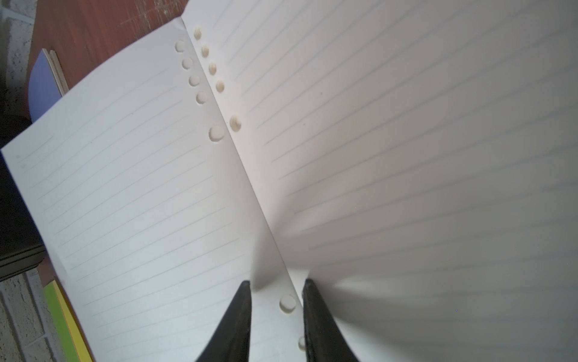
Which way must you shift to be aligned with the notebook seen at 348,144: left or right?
right
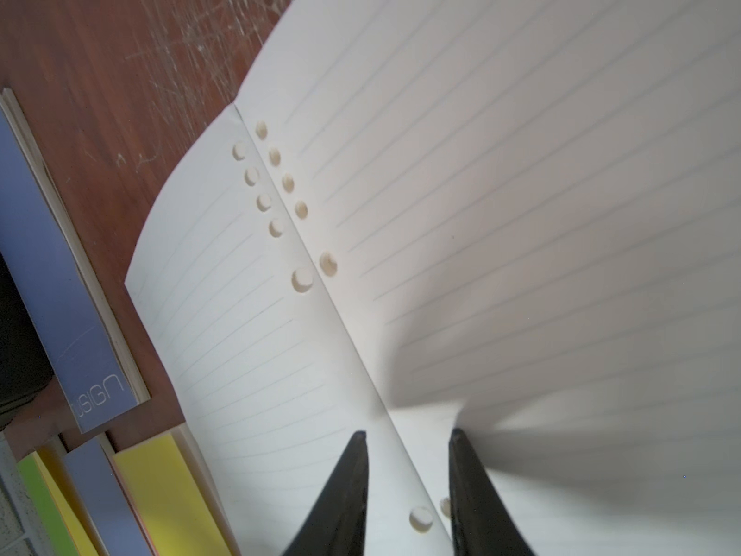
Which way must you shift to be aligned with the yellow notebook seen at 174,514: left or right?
left
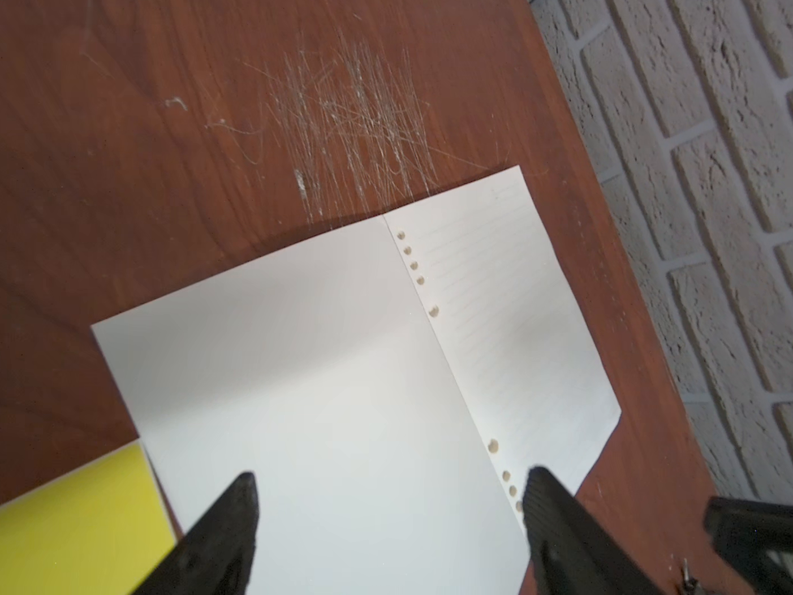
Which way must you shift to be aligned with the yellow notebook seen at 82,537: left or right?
left
